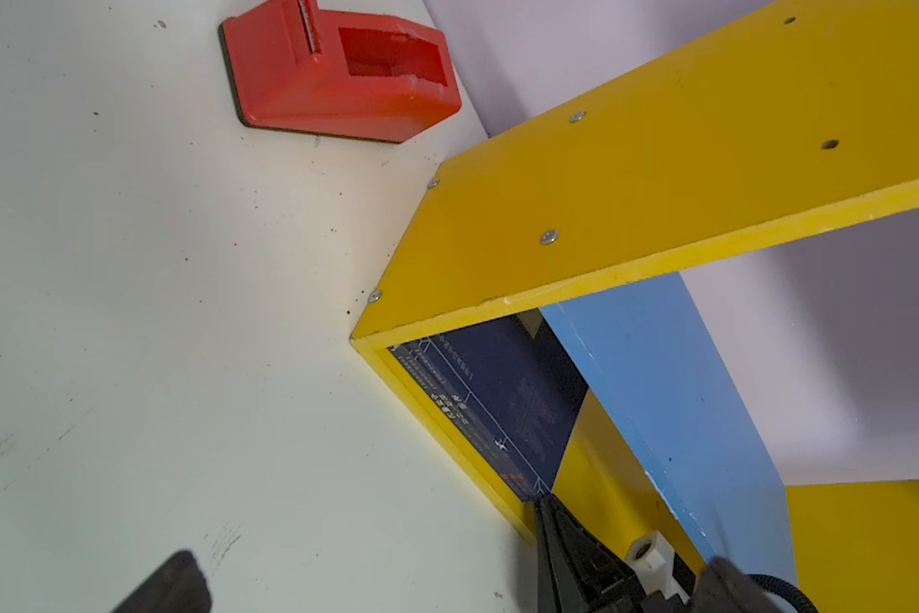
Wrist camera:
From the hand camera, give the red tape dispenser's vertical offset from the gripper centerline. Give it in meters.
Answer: 0.03 meters up
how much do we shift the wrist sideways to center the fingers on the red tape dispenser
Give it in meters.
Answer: 0.07 meters to the left
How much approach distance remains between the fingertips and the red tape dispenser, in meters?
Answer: 0.27 meters
